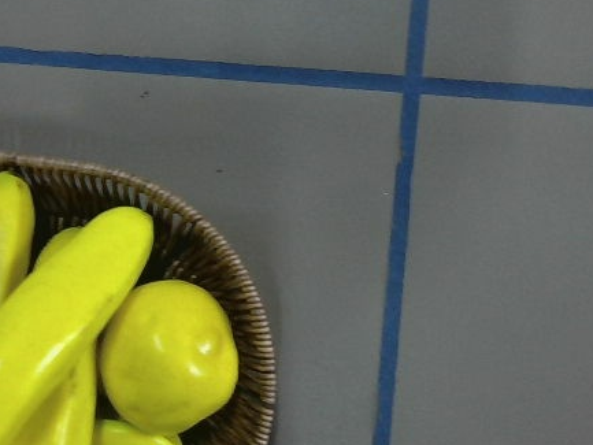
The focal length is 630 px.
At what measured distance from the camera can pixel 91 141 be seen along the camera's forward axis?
382 mm

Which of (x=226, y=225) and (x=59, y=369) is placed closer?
(x=59, y=369)

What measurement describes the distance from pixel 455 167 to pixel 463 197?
1.8 centimetres

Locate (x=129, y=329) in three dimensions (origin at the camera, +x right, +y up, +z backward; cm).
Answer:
(-8.2, -5.2, -31.2)

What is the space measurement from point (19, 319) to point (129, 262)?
5.7cm

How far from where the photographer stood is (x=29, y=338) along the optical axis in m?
0.271

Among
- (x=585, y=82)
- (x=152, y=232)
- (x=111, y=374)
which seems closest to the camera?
(x=111, y=374)

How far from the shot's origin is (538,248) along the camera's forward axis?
37.0 centimetres

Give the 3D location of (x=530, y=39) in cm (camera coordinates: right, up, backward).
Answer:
(13.4, 10.5, -36.0)

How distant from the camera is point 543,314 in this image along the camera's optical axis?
372 millimetres

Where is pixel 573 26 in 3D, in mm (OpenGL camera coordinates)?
(158, 112, -358)

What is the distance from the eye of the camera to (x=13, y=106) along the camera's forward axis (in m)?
0.383

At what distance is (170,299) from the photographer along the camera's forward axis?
32.0cm

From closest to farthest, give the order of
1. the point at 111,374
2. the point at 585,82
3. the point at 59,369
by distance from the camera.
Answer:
the point at 59,369 < the point at 111,374 < the point at 585,82

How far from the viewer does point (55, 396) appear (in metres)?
0.289

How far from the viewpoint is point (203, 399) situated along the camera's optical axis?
31.3cm

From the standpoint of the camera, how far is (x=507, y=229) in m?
0.370

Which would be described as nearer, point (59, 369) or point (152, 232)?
point (59, 369)

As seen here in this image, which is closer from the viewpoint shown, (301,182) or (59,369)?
(59,369)

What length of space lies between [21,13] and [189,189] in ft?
0.495

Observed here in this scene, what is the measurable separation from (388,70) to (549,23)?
0.311 ft

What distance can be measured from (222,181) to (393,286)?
119 mm

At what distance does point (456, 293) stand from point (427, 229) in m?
0.041
